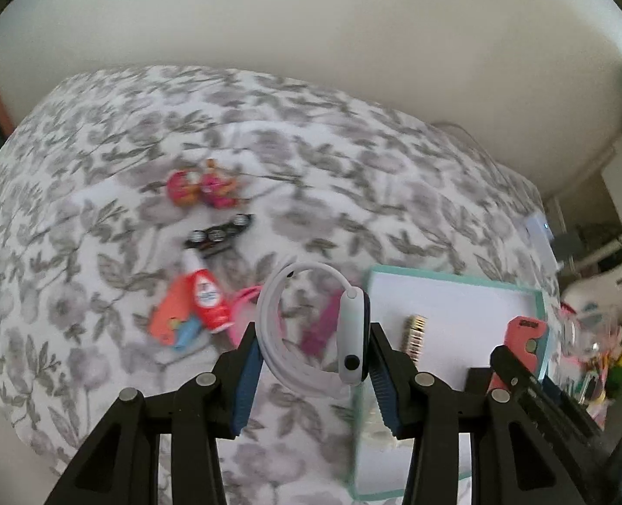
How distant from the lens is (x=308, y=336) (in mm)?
237

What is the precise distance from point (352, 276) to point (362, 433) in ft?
0.507

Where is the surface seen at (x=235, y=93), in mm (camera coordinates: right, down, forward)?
(-121, -259, 366)

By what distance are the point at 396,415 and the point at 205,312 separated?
6.85 inches

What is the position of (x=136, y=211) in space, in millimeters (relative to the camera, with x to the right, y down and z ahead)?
(-200, -49, 258)

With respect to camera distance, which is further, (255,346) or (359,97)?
(359,97)

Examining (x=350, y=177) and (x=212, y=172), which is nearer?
(x=212, y=172)

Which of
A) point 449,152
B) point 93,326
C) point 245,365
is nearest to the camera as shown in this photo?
point 245,365

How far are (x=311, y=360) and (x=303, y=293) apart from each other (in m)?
0.065

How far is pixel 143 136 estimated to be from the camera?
30.6cm

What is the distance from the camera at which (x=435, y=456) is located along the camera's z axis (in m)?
0.043

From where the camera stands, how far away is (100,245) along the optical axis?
23.4 cm

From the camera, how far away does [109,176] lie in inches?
10.68

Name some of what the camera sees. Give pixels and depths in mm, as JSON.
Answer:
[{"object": "white smartwatch", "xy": [352, 336], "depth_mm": 96}, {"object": "grey floral cover", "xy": [96, 158], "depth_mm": 280}, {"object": "tray", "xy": [443, 280], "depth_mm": 267}]

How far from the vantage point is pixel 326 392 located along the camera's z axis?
0.105m

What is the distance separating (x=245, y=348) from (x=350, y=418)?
18.0 cm

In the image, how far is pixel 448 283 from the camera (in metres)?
0.283

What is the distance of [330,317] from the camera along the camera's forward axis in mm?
249
